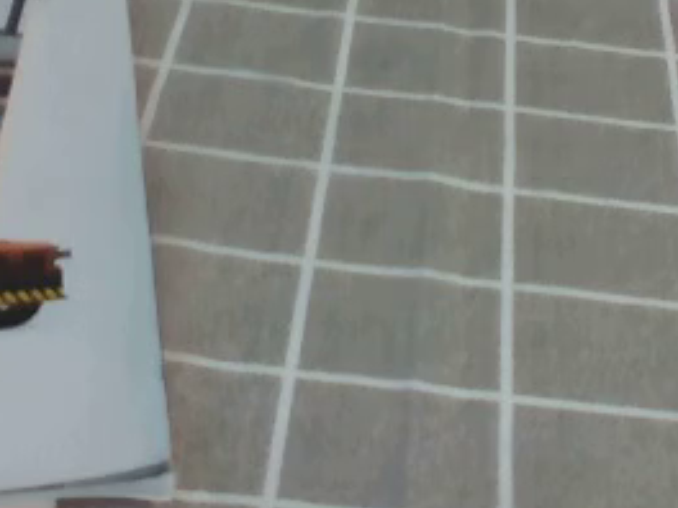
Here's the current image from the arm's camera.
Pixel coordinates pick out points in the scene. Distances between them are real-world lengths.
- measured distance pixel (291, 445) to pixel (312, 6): 7.1 inches
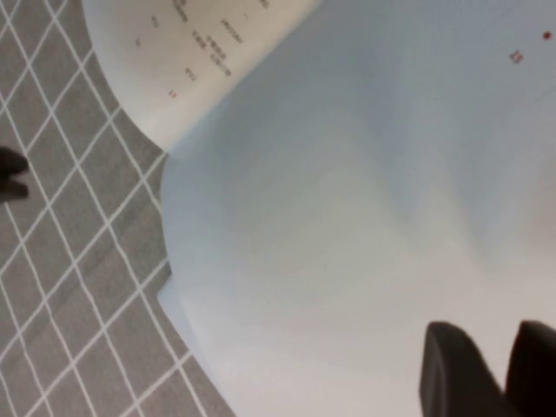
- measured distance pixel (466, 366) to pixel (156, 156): 9.1 inches
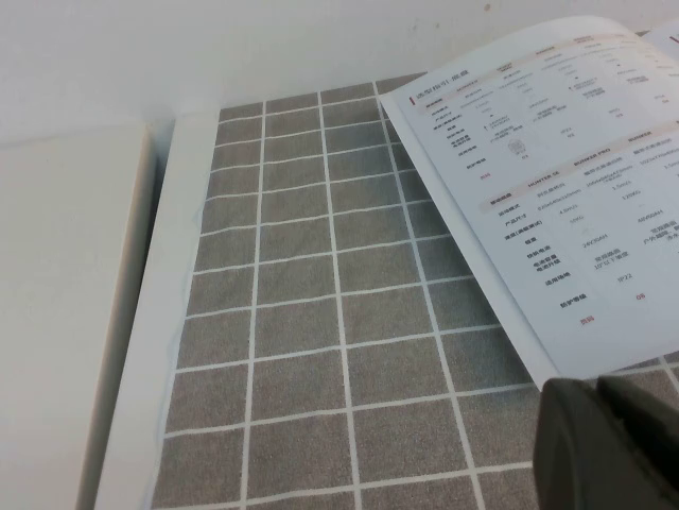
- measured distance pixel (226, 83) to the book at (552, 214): 13.6 inches
